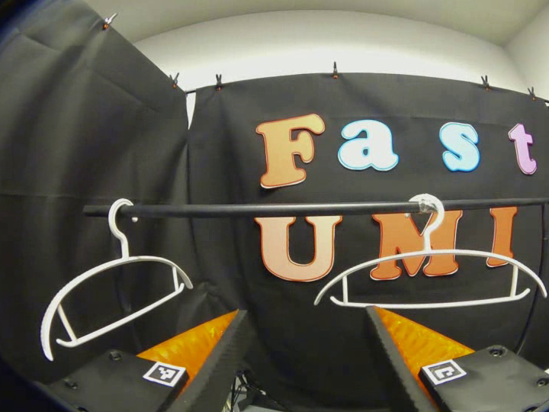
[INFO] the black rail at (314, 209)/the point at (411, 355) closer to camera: point at (411, 355)
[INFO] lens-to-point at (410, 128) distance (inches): 34
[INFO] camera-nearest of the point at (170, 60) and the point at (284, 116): point at (284, 116)
